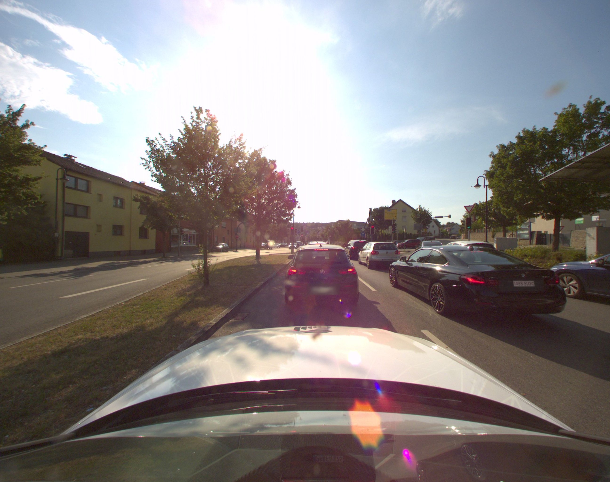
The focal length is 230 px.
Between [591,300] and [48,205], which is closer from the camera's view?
[591,300]

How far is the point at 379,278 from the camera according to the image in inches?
364

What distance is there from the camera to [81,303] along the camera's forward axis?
19.0 ft

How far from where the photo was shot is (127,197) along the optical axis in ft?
78.1

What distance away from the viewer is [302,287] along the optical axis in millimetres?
4969

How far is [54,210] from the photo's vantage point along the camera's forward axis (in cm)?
1738

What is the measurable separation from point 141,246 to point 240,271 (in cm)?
2148

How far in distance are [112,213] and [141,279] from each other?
1759 cm

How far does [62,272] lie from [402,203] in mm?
70661

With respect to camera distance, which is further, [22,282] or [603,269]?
[22,282]

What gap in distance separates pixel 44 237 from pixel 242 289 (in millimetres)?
19929

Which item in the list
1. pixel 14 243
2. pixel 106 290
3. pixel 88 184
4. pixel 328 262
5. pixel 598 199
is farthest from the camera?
pixel 88 184

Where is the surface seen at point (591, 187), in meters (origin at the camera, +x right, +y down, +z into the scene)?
(14.14, -2.57, 11.45)

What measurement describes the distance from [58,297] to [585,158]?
18.6 metres

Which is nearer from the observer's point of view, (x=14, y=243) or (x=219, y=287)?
(x=219, y=287)

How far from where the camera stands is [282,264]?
1439 centimetres

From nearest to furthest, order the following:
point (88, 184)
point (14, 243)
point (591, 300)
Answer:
point (591, 300) → point (14, 243) → point (88, 184)

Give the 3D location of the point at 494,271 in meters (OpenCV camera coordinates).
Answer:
(3.09, 0.52, 3.82)

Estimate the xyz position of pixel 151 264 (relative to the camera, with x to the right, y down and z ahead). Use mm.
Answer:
(-11550, 1804, 16671)

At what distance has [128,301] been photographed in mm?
5524

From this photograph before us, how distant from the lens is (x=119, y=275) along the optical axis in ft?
35.9

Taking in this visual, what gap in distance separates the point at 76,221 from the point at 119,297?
18623mm

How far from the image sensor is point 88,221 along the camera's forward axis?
19.6m
